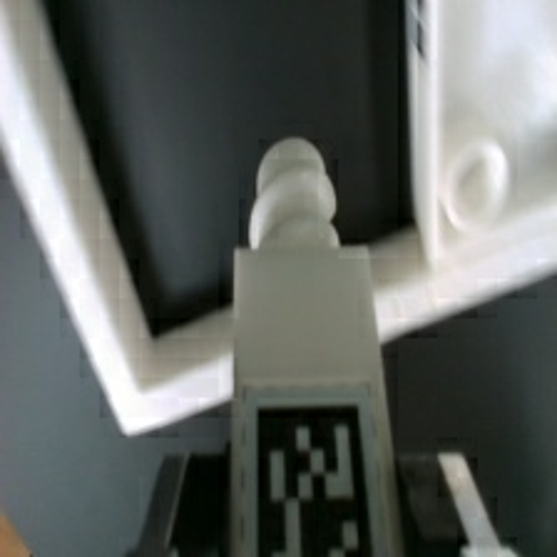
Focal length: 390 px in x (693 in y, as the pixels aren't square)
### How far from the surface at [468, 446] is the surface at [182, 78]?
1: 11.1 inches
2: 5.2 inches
1

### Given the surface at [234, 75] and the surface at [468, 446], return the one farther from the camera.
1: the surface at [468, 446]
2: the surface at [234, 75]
1

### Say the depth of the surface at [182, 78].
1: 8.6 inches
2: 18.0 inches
1

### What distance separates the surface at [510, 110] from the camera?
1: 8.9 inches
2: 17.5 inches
1

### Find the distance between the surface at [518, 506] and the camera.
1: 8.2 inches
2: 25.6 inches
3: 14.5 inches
3

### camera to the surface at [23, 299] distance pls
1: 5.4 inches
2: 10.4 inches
2

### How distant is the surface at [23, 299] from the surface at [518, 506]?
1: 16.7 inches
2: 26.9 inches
1

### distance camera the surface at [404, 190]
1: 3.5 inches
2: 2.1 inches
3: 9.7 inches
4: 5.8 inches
3

